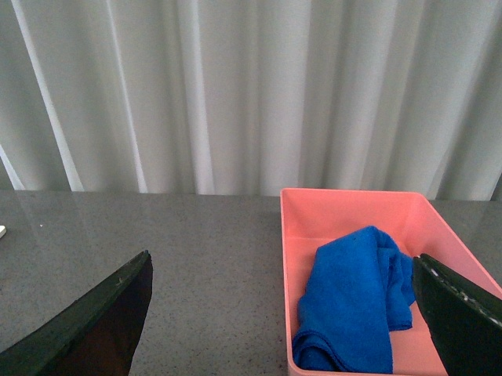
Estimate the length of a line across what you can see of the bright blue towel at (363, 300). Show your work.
True span ≈ 13.8 cm
Opposite edges: (304, 293), (410, 306)
Span in the image = √((410 - 304)² + (306 - 293)²) = 107 px
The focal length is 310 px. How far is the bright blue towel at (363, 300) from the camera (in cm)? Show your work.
Distance from the camera = focal length × true span / span in the image = 310 × 13.8 / 107 = 40.0 cm
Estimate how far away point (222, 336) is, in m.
0.415
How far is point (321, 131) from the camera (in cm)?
68.6
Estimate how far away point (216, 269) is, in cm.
52.9
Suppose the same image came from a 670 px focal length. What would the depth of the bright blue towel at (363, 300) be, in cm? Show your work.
Distance from the camera = focal length × true span / span in the image = 670 × 13.8 / 107 = 86.4 cm
